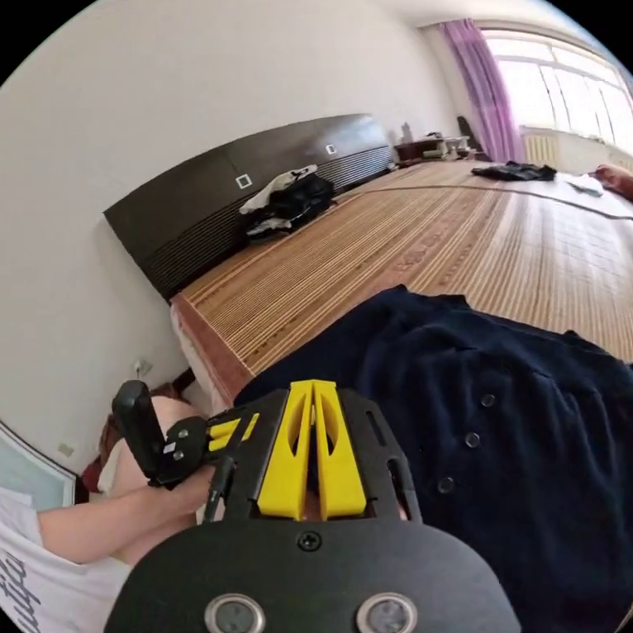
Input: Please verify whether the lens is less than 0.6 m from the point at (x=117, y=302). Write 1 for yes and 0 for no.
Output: 0
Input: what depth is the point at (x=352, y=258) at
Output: About 674 mm
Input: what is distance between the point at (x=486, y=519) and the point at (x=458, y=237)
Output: About 644 mm
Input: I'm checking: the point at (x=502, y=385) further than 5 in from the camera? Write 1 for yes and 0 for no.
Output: 1
